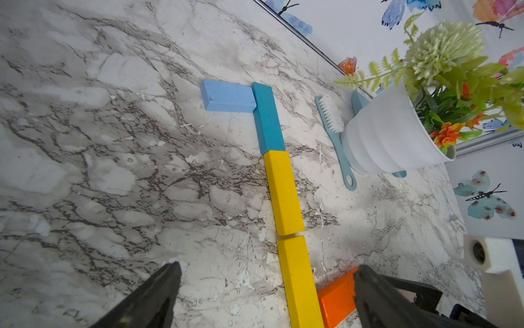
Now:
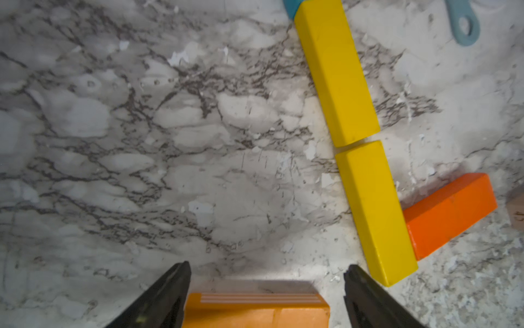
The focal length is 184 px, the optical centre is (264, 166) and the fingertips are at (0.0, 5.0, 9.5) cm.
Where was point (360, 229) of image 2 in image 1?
[289, 300]
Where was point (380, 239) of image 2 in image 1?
[301, 309]
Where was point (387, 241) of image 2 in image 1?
[306, 311]
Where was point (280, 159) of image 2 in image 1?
[242, 237]
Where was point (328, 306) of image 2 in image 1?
out of view
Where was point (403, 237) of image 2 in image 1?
[317, 310]
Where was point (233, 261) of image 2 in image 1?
[190, 318]
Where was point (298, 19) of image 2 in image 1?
[265, 155]
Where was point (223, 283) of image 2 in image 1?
out of view
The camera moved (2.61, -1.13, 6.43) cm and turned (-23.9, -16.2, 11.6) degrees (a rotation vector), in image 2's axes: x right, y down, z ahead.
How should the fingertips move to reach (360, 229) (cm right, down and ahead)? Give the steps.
Same point in image 1: (289, 300)
Lens distortion: small, but non-square pixels can throw off triangulation
Estimated depth ≈ 13.0 cm
Right of the camera ≈ 6.8 cm
Down from the camera ≈ 4.1 cm
Offset = (right, down, depth) − fingertips = (6.8, 4.1, 13.0) − (0.0, 5.0, 9.5) = (6.8, -0.9, 3.5) cm
Is that point where the fingertips would close? no
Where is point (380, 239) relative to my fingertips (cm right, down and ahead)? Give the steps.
Same point in image 1: (301, 309)
Lens distortion: small, but non-square pixels can throw off triangulation
Estimated depth ≈ 12.3 cm
Right of the camera ≈ 7.7 cm
Down from the camera ≈ 4.5 cm
Offset = (right, down, depth) − fingertips = (7.7, 4.5, 12.3) − (0.0, 5.0, 9.5) = (7.7, -0.5, 2.8) cm
Is that point where the fingertips would close? no
